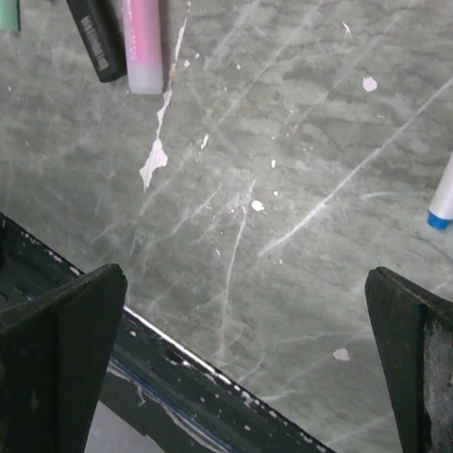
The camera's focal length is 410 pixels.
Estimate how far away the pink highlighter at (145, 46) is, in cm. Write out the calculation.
Physical span ≈ 2.1 cm
Opposite edges: (126, 48), (160, 45)
Span in pixels = √((160 − 126)² + (48 − 45)²) = 34 px
Depth = focal length × physical span / span in pixels = 410 × 2.1 / 34 = 25.3 cm
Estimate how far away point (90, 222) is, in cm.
32.7
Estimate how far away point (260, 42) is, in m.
0.225
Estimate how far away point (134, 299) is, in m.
0.328
